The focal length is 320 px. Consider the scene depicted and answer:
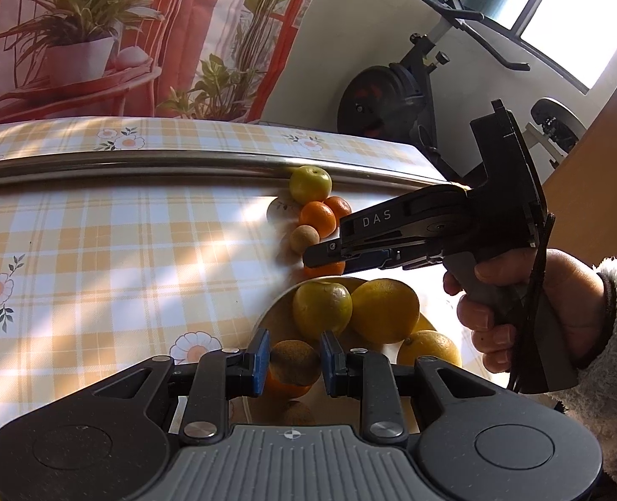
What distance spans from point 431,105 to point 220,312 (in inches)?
45.06

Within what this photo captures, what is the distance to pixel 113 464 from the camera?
41mm

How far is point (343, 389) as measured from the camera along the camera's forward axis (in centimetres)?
10.2

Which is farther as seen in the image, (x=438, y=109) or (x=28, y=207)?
(x=438, y=109)

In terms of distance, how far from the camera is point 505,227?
0.528 feet

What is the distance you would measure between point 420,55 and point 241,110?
743 millimetres

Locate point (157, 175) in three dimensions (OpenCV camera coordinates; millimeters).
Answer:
(-155, -79, 296)

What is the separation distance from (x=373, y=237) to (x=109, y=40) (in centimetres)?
59.3

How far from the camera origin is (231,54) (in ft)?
2.37

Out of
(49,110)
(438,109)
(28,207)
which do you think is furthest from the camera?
(438,109)

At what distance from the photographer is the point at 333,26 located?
3.849 ft

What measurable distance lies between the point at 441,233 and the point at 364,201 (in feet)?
0.78

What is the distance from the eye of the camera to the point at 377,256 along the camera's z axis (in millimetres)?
257

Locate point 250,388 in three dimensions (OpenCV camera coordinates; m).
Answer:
(-0.019, 0.046, 0.097)

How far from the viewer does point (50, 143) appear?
0.889 feet

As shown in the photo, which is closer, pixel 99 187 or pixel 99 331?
pixel 99 331

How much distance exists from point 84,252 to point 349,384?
0.23 m

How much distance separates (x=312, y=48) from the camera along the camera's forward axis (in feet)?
4.05

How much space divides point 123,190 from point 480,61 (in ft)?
4.72

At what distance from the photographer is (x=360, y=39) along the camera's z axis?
4.131ft

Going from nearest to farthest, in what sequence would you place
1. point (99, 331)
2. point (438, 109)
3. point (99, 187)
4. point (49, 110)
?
point (99, 331)
point (99, 187)
point (49, 110)
point (438, 109)

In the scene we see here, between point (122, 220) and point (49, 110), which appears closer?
point (122, 220)

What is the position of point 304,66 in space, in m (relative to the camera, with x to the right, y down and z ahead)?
(-0.008, -0.857, 1.298)
